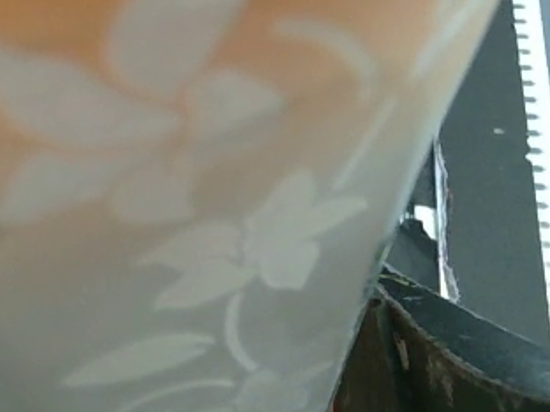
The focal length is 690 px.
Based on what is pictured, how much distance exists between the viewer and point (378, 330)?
0.345 ft

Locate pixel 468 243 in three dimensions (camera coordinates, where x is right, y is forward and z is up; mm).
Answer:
(103, 394, -20)

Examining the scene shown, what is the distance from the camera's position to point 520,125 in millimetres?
418

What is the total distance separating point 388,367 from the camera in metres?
0.10

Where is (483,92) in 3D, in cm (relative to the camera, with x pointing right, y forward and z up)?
(12.2, 42.5, 6.8)

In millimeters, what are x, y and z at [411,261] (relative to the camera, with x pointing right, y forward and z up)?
(72, 391, -29)

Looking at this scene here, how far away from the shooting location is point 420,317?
0.10 meters

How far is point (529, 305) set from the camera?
0.39m

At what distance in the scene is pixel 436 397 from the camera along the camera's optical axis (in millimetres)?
84

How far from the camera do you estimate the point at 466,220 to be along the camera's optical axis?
0.40 metres

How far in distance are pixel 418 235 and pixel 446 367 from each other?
317mm

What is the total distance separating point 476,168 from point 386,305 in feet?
1.05

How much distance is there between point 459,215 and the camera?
0.40 meters

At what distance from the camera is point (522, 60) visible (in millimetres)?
434
